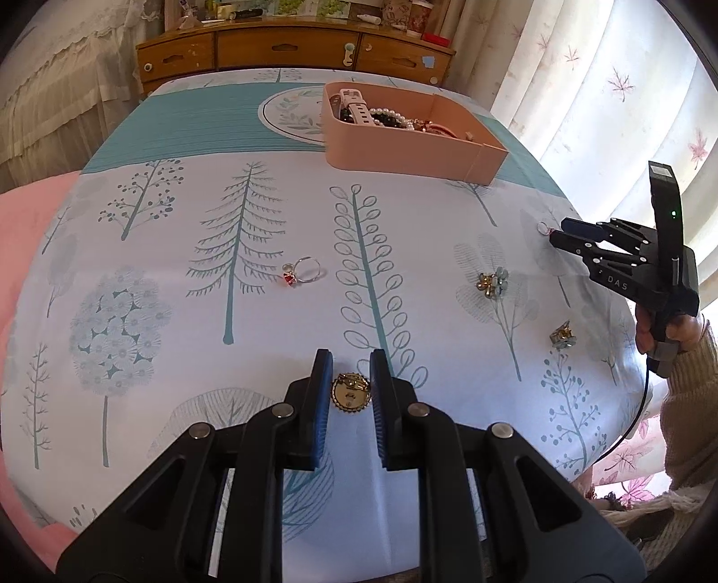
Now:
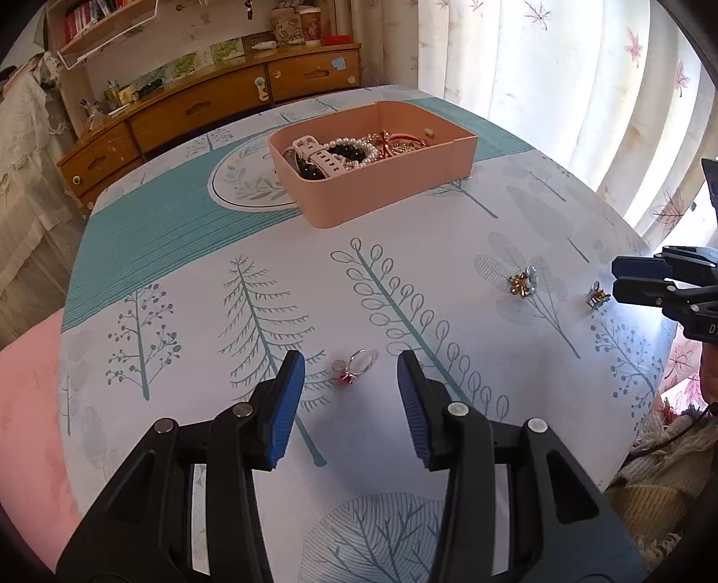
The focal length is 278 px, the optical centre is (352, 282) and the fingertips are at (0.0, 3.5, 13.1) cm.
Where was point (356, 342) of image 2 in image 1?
[312, 255]
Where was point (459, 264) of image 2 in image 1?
[439, 241]
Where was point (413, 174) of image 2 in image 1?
[435, 157]
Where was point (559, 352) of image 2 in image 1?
[502, 363]
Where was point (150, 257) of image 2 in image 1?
[184, 140]
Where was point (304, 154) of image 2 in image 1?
[345, 101]
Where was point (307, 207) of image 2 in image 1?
[330, 146]
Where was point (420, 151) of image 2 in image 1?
[447, 138]
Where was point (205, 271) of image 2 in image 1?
[223, 163]
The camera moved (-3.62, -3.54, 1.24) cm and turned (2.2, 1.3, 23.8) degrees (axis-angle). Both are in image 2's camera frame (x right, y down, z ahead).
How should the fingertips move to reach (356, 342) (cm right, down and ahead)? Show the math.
Match in image 1: (312, 255)
Lens distortion: small
With the camera's turn undone = (312, 255) rotated by (-2.2, -1.3, -23.8) degrees = (300, 285)
Parallax in y = 285 - 342 = -57 px
Pixels from centre = 285 - 282 = 3 px
Depth = (focal length * move down - pixels from centre * move ahead) / parallax = (278 * (-3.54) - 3 * 1.24) / (-57) = (-984.12 - 3.72) / (-57) = -987.84 / (-57) = 17.3 cm
Right of the camera = (x - centre x) * depth / focal length = (356 - 352) * 17.3 / 278 = 0.2 cm
Down from the camera = (y - centre y) * depth / focal length = (342 - 282) * 17.3 / 278 = 3.7 cm
From the fingertips = (right, down, depth) - fingertips = (0.2, 3.7, 17.3) - (0.0, 3.5, 13.1) = (0.2, 0.2, 4.2) cm
Is that point where the fingertips would close? no
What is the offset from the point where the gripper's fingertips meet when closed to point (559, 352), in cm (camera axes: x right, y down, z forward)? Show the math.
Match in image 1: (502, 363)
Lens distortion: too large to triangulate
Depth ~ 15.5 cm
Right of the camera ~ 15.1 cm
Down from the camera ~ 5.1 cm
From the fingertips = (right, down, depth) - fingertips = (15.1, 5.1, 15.5) - (0.0, 3.5, 13.1) = (15.1, 1.6, 2.4) cm
Is that point where the fingertips would close? no
